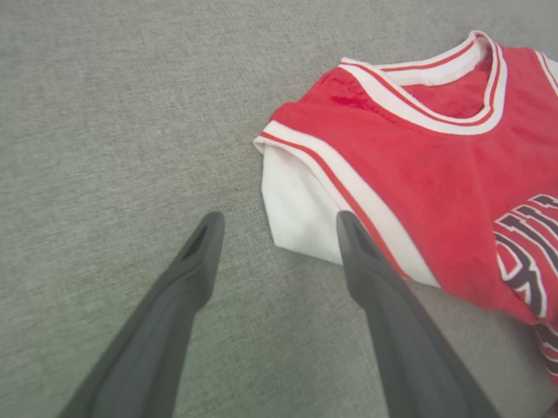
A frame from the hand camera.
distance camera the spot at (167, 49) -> 161mm
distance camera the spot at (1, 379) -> 102mm
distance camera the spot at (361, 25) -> 208mm
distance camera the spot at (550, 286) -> 122mm
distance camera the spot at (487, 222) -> 125mm
